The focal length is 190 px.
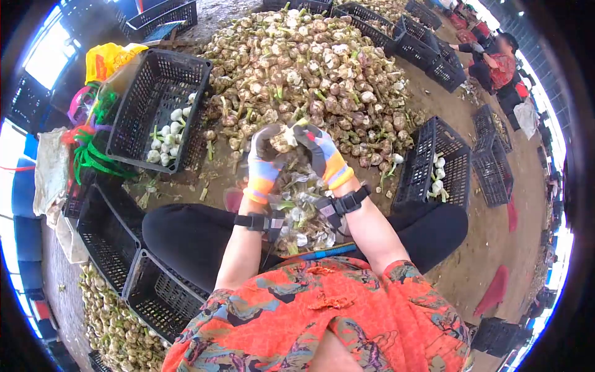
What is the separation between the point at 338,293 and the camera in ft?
0.750

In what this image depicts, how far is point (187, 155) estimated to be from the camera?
756mm

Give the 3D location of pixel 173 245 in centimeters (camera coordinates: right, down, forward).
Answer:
(-24.1, 12.6, 33.7)

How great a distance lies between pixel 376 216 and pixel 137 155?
0.875 m

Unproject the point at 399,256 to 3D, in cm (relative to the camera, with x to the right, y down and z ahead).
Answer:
(21.5, 13.7, 30.1)

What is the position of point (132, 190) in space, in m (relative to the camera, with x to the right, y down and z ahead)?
(-0.754, 0.022, 0.701)

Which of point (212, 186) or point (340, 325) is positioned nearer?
point (340, 325)

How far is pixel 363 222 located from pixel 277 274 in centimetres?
18.7

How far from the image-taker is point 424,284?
20.3 centimetres

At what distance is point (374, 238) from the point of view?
32.4 centimetres

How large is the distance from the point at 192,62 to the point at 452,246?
3.868 feet

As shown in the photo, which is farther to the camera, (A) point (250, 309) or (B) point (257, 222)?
(B) point (257, 222)

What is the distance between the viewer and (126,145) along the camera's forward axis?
0.569m

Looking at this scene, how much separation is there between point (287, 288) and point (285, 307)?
4.1 centimetres

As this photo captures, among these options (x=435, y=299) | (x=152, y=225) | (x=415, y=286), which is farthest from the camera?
(x=152, y=225)

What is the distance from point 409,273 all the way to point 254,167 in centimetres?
34.7

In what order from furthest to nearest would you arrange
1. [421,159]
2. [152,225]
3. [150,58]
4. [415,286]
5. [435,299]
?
[421,159] > [150,58] > [152,225] > [415,286] > [435,299]

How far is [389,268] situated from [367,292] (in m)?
0.093

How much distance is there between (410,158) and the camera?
0.779 metres

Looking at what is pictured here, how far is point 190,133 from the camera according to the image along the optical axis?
762 mm

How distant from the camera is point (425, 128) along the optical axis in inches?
27.67

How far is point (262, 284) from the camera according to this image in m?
0.262

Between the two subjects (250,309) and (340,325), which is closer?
(340,325)
